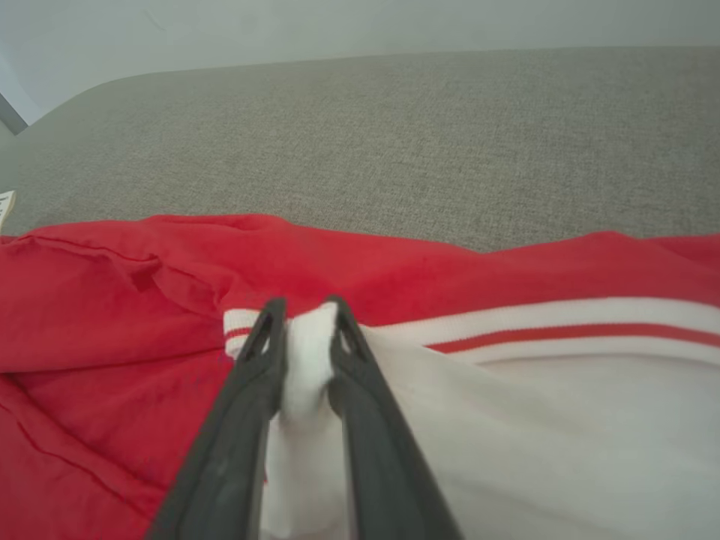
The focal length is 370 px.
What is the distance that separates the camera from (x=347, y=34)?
1.585 ft

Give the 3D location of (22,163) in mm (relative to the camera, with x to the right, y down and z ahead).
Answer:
(-272, -88, 270)

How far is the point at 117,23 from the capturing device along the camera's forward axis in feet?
1.959

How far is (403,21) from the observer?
449 millimetres

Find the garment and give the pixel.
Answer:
(63, 301)

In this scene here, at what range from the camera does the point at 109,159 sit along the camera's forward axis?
0.232 metres

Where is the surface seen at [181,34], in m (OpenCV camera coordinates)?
(-0.279, -0.372, 0.570)

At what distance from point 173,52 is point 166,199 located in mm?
564

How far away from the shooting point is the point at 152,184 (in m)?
0.202

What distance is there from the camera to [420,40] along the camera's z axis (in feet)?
1.501

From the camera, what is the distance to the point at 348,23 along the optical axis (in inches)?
18.67

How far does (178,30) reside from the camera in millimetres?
569
